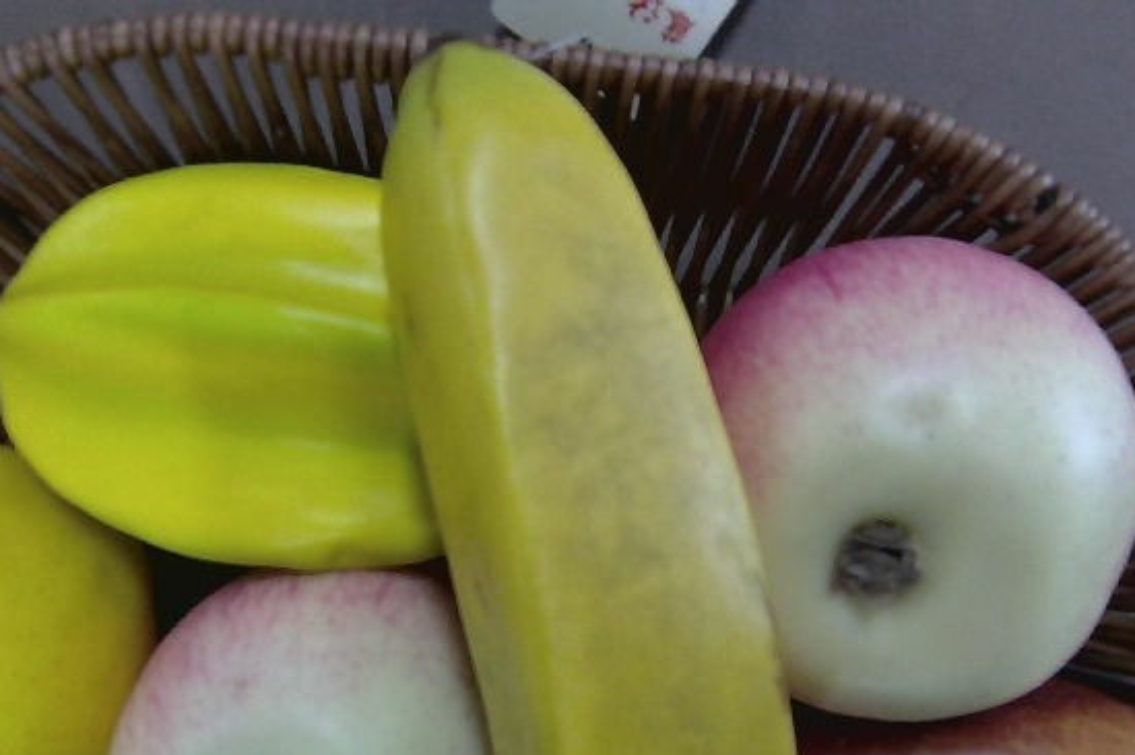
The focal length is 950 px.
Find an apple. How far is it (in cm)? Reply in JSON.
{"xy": [929, 413], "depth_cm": 13.6}
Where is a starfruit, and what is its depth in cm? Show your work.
Location: (197, 372)
Edge pixels: (167, 170), (234, 563)
Size in the image = √((234 - 167)² + (563 - 170)²) = 399 px
True size ≈ 6.9 cm
Distance = focal length · true size / size in the image = 950 · 6.9 / 399 = 16.4 cm
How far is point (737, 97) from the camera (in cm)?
16.7
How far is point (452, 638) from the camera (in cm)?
16.1
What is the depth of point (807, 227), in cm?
18.8
